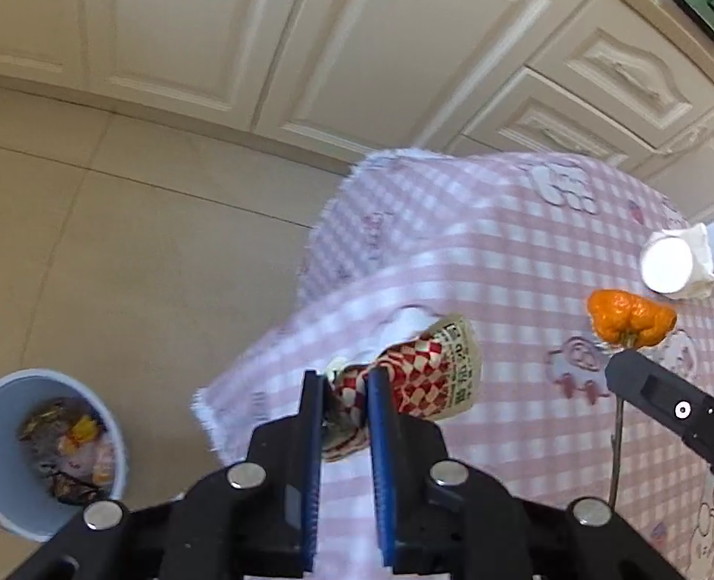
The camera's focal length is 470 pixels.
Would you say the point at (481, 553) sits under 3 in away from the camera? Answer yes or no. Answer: Yes
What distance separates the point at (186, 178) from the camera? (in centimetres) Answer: 99 cm
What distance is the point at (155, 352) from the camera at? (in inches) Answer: 33 in
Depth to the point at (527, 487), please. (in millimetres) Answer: 250 mm
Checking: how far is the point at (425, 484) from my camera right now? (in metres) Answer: 0.08 m
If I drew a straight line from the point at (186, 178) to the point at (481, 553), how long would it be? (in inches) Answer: 42 in
